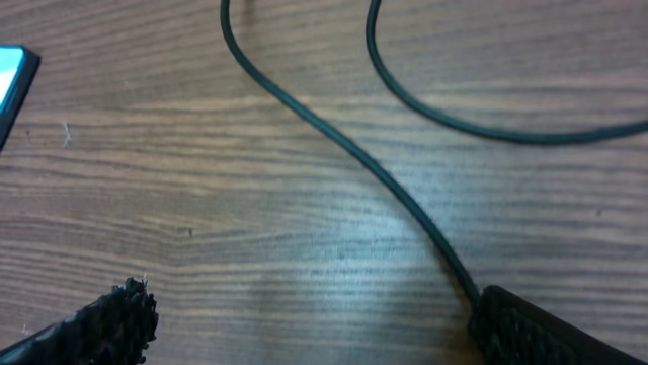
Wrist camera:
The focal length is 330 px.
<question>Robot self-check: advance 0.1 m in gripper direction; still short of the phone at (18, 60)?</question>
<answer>Yes.</answer>
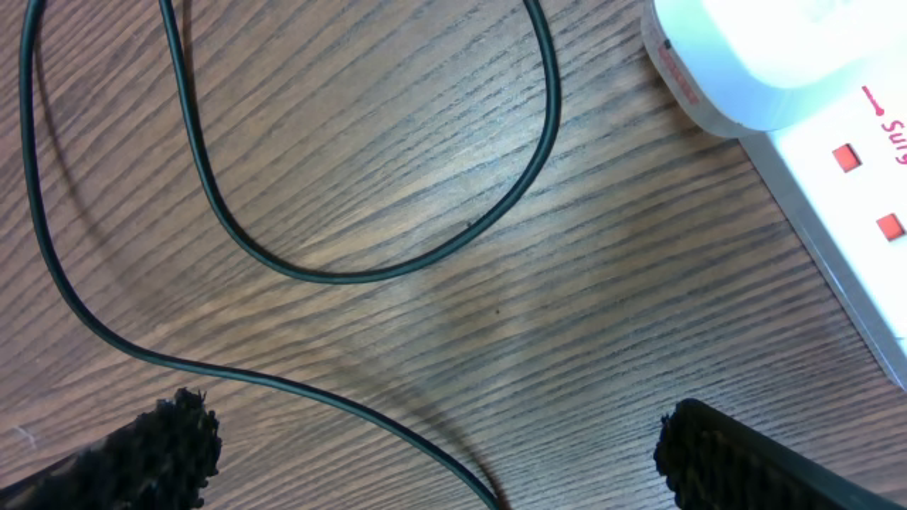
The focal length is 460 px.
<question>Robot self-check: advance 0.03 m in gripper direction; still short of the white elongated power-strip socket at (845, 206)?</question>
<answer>Yes.</answer>
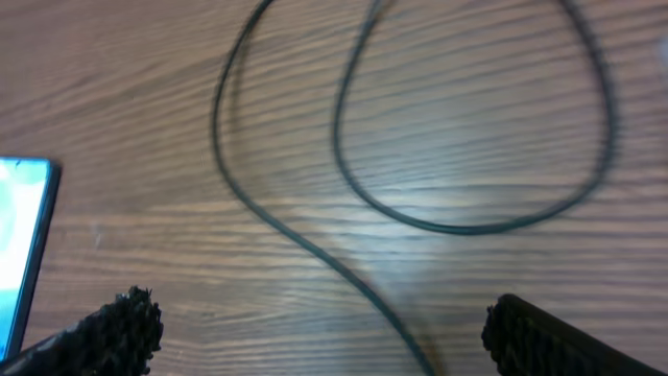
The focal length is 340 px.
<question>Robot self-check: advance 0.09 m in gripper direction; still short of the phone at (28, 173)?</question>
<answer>Yes.</answer>
